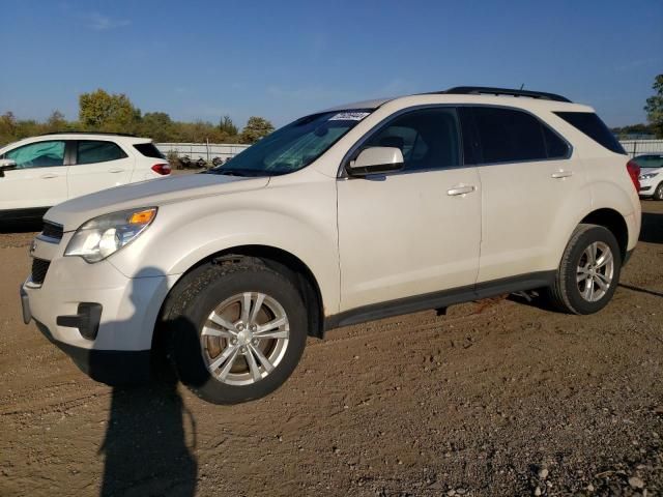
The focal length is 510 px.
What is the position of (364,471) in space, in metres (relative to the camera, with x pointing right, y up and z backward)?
(0.16, -1.06, -2.46)

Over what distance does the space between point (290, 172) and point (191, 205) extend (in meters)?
0.69

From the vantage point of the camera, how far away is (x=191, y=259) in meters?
2.83

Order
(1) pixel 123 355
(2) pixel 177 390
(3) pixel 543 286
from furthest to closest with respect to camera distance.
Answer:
(3) pixel 543 286
(2) pixel 177 390
(1) pixel 123 355

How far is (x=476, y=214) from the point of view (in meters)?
3.73

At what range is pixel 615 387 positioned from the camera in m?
3.26

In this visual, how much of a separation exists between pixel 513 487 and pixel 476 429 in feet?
1.71

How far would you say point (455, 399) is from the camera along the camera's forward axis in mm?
3154

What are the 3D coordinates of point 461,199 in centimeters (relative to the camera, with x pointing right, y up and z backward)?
(93, 35, -368)

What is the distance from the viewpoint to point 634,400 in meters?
3.07

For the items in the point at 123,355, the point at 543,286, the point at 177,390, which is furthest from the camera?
the point at 543,286

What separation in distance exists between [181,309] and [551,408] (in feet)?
7.23

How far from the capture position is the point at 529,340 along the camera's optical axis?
161 inches

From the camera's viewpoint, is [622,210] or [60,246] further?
[622,210]

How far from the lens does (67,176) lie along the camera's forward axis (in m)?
8.69

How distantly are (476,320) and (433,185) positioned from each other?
1.56 metres

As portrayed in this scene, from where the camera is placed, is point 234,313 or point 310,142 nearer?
point 234,313

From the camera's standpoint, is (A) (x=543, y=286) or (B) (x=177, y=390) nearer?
(B) (x=177, y=390)

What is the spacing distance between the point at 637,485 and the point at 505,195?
2150 millimetres

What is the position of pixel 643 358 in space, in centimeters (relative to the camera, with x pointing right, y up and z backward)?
(223, -79, -367)

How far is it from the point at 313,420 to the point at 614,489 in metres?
1.51

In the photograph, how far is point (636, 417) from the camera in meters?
2.86

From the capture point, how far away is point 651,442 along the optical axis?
2605mm
